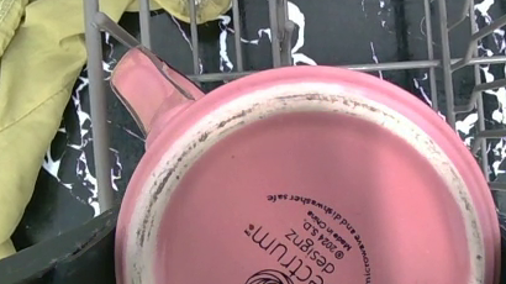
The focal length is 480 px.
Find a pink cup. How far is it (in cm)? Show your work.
Position in the image: (309, 237)
Edge pixels: (117, 242), (499, 242)
Size in the image = 499 - 117 = 382 px
Physical size ≈ 8.2 cm
Depth = focal length · physical size / size in the image = 480 · 8.2 / 382 = 10.3 cm
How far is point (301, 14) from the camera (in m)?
0.33
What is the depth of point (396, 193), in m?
0.10
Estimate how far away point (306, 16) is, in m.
0.33
